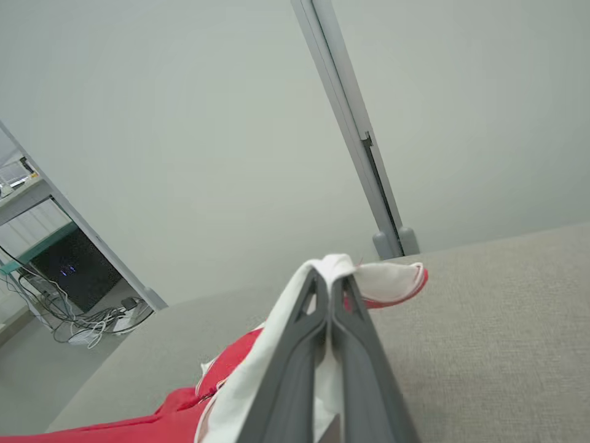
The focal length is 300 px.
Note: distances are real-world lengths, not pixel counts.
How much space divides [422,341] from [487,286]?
11.7 cm

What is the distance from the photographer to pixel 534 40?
50.6cm

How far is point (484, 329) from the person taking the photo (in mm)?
303

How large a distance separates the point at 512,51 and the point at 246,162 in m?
0.562

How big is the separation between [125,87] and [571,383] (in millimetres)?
927

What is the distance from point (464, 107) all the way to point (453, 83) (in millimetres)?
55

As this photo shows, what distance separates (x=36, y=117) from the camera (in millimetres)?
867

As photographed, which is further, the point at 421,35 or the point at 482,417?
the point at 421,35

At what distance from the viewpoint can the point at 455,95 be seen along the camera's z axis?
56.6 cm

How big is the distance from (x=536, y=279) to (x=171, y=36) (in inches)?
30.35

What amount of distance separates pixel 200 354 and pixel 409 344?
1.151ft

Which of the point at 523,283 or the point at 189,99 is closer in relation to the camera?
the point at 523,283

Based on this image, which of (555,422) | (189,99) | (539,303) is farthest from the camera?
(189,99)

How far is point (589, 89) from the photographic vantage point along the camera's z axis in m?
0.502

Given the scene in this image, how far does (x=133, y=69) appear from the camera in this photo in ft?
2.370

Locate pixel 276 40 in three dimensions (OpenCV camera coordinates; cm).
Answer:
(-3.3, -34.2, 60.7)

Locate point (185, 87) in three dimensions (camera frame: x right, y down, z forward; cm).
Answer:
(-23.7, -29.0, 70.7)

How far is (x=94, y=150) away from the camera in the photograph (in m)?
0.856

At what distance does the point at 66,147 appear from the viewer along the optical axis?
88.8cm

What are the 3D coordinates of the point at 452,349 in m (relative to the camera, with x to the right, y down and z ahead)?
(0.166, 0.136, 0.298)

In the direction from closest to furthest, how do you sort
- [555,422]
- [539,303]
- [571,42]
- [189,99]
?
[555,422]
[539,303]
[571,42]
[189,99]

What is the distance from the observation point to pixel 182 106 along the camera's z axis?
2.407ft

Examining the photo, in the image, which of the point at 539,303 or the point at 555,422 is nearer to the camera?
the point at 555,422
